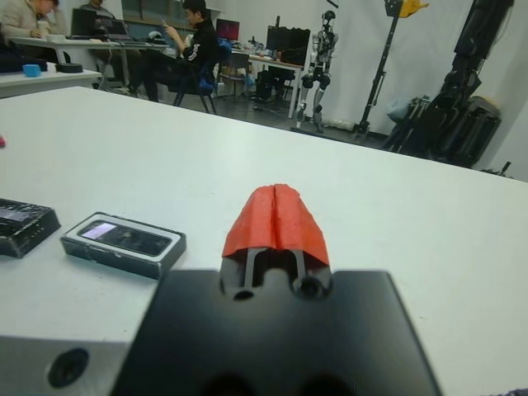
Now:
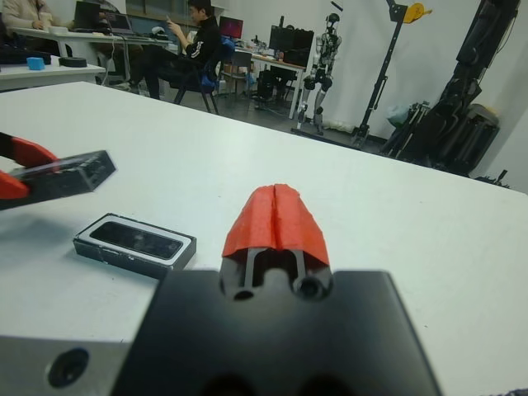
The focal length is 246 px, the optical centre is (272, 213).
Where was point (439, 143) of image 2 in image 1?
[440, 137]
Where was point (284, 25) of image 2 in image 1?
[280, 25]
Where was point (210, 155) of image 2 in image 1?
[204, 153]
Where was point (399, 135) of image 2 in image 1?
[400, 131]
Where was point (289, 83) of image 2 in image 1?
[287, 83]
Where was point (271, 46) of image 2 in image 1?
[268, 46]
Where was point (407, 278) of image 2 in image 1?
[405, 269]
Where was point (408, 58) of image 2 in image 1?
[406, 52]
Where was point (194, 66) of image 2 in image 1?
[191, 69]
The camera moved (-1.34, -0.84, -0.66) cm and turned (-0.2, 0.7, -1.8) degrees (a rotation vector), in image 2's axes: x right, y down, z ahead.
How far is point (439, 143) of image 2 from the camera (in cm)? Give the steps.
Same point in image 1: (440, 137)
Lens distortion: small
Corrected for the turn = (440, 137) rotated by (0.2, -0.7, 1.8) degrees = (438, 142)
Disparity in x = 438 - 439 = -1 px, too small to triangulate
Depth ≈ 218.4 cm
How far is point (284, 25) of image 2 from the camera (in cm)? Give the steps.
Same point in image 1: (280, 25)
Lens distortion: small
Corrected for the turn = (280, 25) rotated by (0.2, -0.7, 1.8) degrees = (283, 24)
Disparity in x = 283 - 284 = -1 px, too small to triangulate
Depth ≈ 320.0 cm
